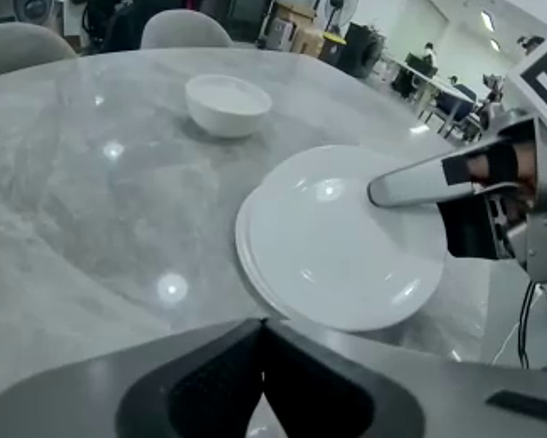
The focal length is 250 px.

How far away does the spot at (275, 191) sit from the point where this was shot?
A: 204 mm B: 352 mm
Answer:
A
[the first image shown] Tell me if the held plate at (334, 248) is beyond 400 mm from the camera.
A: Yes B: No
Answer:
B
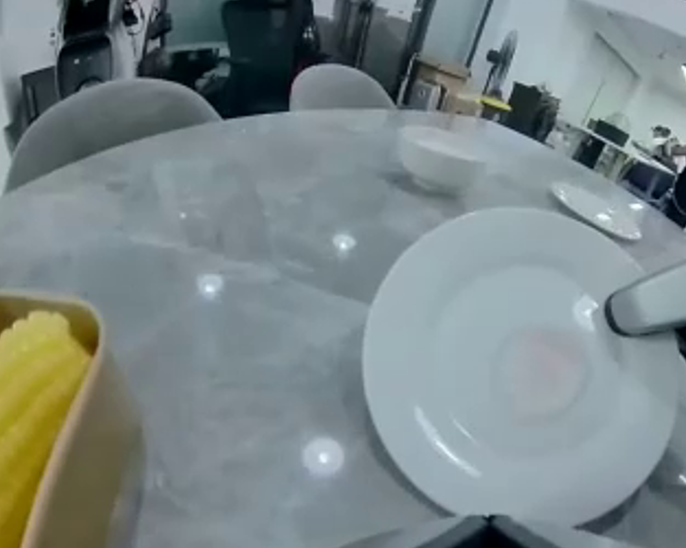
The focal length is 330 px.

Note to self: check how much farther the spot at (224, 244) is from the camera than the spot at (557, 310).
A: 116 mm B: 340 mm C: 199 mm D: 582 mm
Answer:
A
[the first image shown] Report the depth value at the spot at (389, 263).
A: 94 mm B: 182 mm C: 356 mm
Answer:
B
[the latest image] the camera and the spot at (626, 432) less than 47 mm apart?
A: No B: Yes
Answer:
A
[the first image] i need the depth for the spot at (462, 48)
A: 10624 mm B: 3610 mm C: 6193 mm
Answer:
B
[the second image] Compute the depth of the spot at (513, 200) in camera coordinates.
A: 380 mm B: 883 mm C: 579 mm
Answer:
A
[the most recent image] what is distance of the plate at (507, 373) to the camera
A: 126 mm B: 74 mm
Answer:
A
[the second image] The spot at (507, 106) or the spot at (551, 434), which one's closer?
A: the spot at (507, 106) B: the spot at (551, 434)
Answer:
B
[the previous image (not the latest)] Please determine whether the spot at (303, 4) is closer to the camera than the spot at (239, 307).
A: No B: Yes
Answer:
A
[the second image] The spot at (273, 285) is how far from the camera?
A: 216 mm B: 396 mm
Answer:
A
